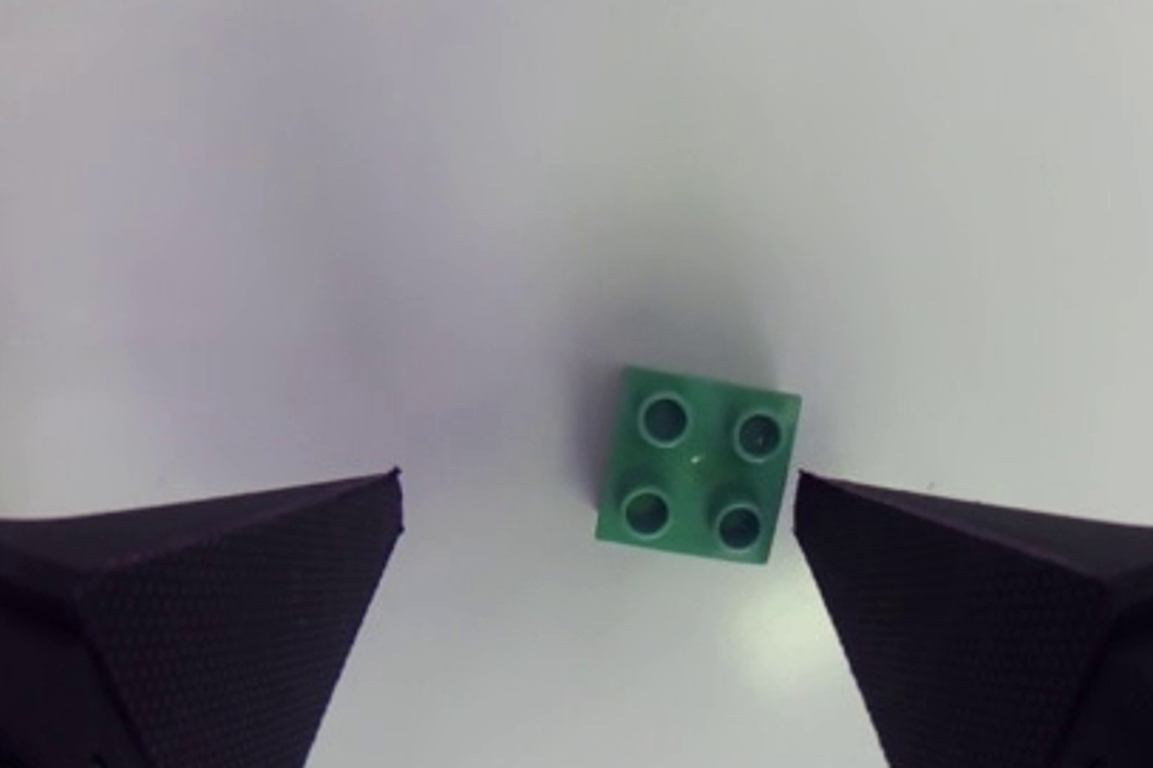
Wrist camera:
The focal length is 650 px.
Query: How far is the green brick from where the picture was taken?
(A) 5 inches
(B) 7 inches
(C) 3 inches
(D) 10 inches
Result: A
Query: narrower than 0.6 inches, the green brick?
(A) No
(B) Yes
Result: A
